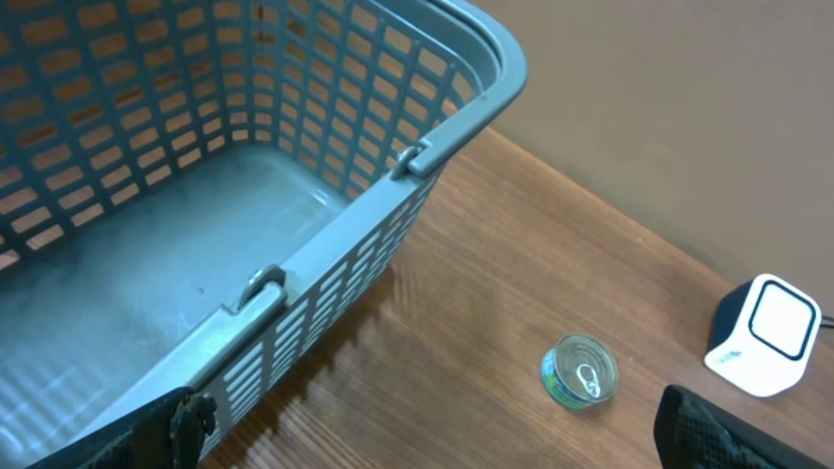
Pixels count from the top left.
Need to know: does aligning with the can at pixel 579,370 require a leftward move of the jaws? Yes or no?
no
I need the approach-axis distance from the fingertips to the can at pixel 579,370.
0.302 m
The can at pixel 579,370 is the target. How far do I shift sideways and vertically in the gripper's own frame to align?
right by 0.158 m; down by 0.251 m
